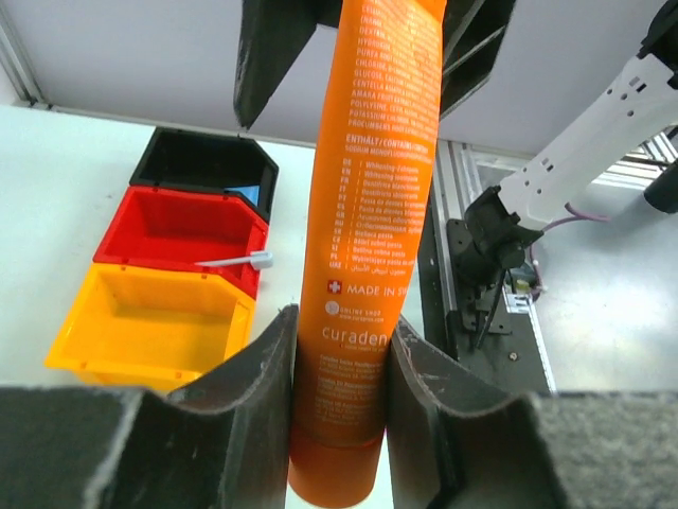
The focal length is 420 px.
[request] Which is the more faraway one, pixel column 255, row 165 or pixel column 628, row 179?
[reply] pixel column 628, row 179
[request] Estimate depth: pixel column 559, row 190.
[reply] about 17.6 inches
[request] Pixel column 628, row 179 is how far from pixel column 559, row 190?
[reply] about 19.8 inches
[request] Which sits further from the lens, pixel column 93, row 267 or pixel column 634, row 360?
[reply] pixel column 634, row 360
